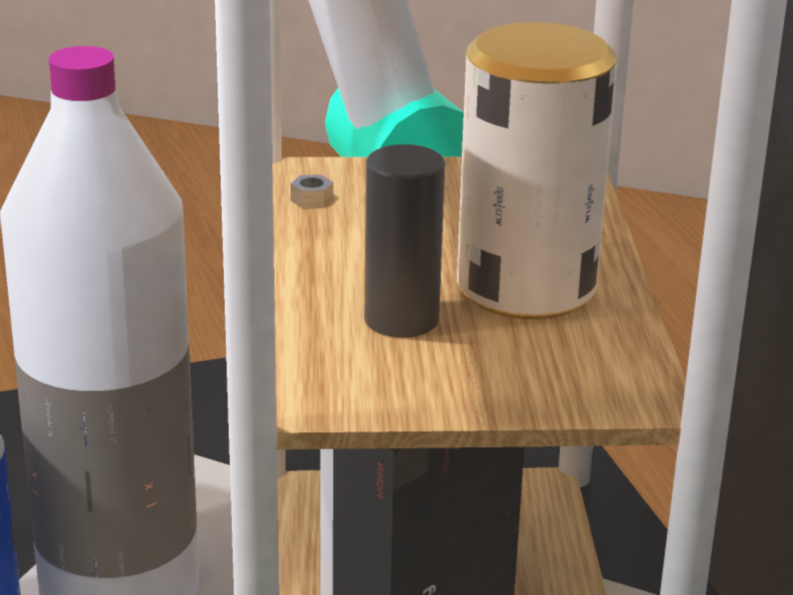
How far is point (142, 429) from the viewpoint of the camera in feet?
2.805

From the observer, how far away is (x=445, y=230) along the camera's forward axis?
0.861 m

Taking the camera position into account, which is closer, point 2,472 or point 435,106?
point 2,472

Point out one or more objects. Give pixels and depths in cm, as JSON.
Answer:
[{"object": "nut", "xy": [311, 191], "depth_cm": 87.5}, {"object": "can", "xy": [534, 168], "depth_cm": 74.2}]

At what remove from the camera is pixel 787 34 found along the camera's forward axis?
3.748 feet

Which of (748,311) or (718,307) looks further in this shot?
(748,311)

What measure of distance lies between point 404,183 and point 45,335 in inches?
8.26

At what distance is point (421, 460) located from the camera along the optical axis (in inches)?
30.37

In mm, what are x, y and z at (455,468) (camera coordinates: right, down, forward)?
(27, 79, 794)

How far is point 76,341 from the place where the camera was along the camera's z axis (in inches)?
32.37

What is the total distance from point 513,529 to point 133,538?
197mm

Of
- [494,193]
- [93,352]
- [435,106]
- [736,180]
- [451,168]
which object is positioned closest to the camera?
[736,180]

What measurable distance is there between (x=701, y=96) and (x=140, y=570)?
2307 millimetres

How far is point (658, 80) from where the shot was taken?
305.2 centimetres

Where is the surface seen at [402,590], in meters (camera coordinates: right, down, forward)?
(0.003, 0.137, 0.798)

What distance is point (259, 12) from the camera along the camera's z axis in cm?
60.2

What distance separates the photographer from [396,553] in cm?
78.3

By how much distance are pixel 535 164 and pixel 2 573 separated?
35.2 centimetres
